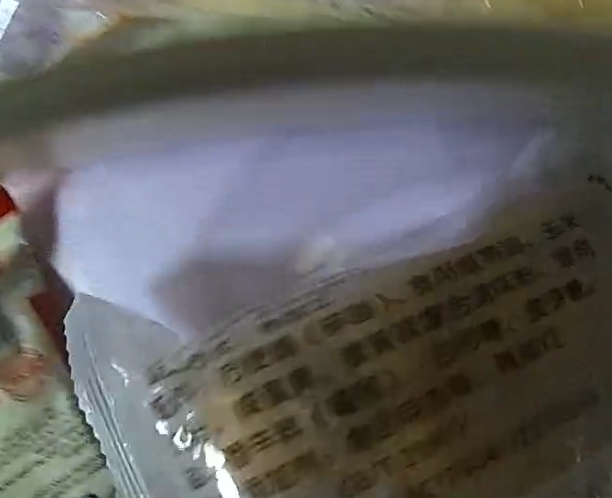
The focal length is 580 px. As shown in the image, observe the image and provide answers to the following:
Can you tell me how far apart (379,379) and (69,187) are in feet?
0.28

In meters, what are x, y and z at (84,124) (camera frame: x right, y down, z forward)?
(-0.049, -0.029, 0.121)

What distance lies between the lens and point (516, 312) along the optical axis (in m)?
0.08

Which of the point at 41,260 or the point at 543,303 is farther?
the point at 41,260

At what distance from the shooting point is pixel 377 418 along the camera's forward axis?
0.07 metres

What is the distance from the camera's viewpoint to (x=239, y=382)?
0.08 m

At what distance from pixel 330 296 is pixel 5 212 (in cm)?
8.7

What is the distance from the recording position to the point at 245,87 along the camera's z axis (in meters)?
0.12

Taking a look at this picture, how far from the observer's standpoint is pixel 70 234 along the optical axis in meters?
0.12

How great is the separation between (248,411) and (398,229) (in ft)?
0.20

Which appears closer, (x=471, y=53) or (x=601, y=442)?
(x=601, y=442)

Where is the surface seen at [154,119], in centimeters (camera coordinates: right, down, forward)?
(-3.3, -2.9, 12.2)

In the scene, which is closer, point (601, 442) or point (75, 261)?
point (601, 442)

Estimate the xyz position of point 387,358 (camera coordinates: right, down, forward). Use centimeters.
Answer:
(1.1, 1.5, 7.7)

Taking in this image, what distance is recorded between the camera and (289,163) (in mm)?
122

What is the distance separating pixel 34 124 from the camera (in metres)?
0.12

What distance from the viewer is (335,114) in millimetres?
123

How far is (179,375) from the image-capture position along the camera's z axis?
0.08 meters

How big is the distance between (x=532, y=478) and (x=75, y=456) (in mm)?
92

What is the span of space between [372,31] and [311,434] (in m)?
0.08
